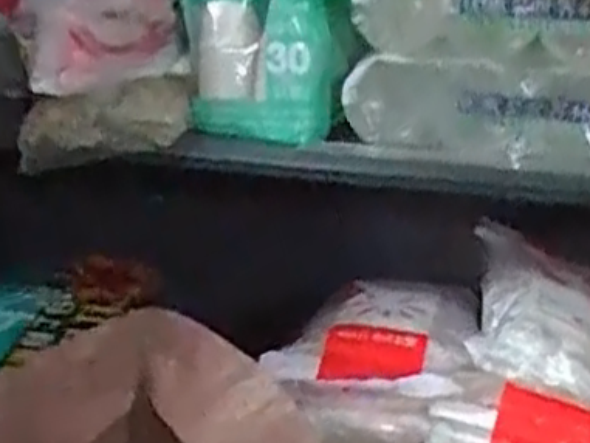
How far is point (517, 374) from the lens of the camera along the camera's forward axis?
85.4 centimetres

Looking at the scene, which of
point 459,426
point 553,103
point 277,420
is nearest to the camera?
point 277,420

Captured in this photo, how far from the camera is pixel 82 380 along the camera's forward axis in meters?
0.74

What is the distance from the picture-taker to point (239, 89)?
823mm

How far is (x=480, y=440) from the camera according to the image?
888 mm

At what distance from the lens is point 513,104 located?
79.6 centimetres

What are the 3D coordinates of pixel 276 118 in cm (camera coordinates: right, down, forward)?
(-1.5, -8.1, 81.3)

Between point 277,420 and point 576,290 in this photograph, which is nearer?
point 277,420

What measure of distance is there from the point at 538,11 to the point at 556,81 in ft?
0.17

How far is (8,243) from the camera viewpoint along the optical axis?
3.196ft

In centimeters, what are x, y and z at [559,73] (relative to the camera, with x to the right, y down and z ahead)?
(19.8, -11.0, 77.5)

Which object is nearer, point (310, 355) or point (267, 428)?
point (267, 428)

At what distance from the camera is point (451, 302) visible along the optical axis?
1015 mm

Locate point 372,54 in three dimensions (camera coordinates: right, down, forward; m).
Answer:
(0.062, -0.134, 0.834)

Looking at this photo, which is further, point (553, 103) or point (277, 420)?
point (553, 103)

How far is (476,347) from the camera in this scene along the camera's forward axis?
0.87m

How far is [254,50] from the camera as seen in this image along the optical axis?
0.82m

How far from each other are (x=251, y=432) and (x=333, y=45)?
0.33 m

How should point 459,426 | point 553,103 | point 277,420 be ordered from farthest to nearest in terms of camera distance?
point 459,426, point 553,103, point 277,420

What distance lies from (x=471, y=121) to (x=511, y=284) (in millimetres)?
195

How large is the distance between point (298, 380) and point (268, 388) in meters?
0.17

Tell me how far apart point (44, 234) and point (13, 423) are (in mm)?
288

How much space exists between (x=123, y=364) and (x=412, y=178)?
10.53 inches
